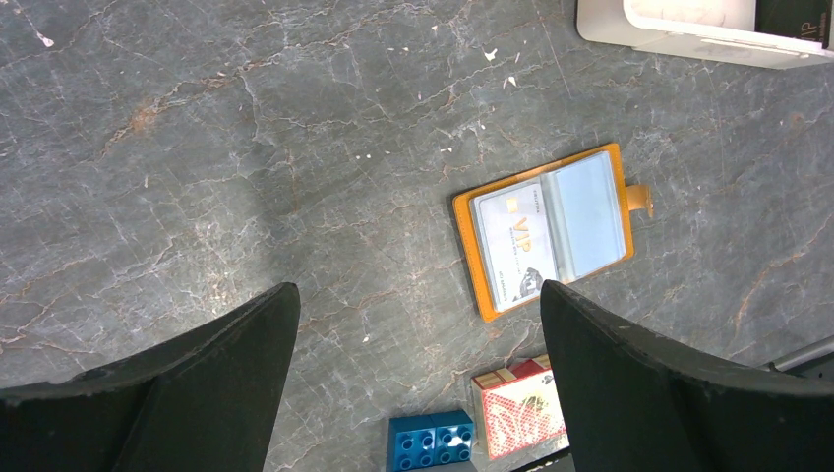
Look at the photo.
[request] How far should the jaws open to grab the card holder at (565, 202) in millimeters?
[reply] 99 millimeters
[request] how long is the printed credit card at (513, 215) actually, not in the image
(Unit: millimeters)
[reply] 88 millimeters
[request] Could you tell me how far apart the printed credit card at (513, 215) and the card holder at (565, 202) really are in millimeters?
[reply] 50 millimeters
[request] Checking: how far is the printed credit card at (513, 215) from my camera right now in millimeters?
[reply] 324 millimeters
